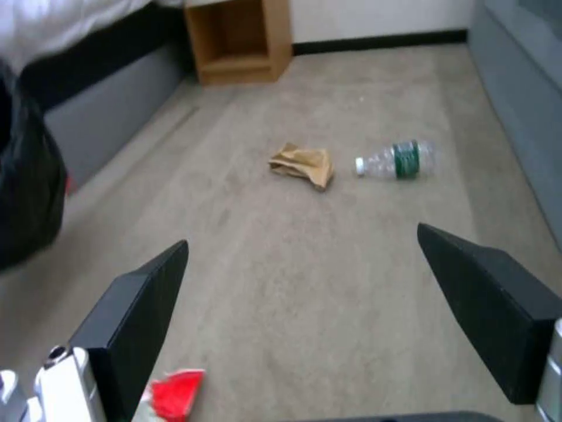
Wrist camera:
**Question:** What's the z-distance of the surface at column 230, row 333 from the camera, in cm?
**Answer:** about 49.0 centimeters

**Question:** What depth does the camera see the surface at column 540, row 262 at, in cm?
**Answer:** about 49.1 centimeters

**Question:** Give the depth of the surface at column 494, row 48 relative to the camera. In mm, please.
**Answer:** about 831 millimeters

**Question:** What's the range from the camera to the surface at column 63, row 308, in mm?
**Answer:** about 584 millimeters

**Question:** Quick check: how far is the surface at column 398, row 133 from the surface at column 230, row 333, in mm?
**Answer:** about 652 millimeters

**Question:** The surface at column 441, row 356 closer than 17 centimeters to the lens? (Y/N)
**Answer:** N

